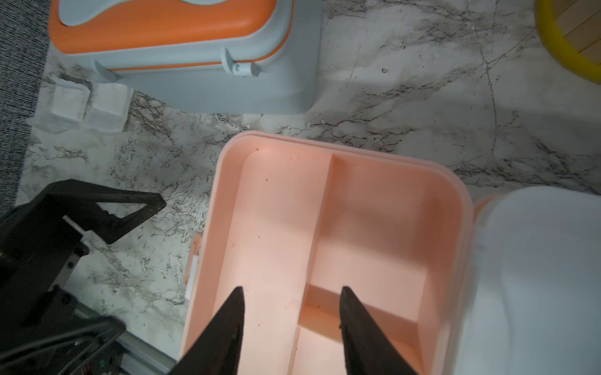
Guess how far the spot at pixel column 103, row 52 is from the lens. About 17.0 centimeters
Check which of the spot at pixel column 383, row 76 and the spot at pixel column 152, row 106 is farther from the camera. The spot at pixel column 152, row 106
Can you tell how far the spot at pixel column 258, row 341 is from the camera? About 16.3 centimeters
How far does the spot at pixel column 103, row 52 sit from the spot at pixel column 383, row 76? About 27.9 centimeters
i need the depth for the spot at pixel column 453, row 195 About 12.0 centimeters
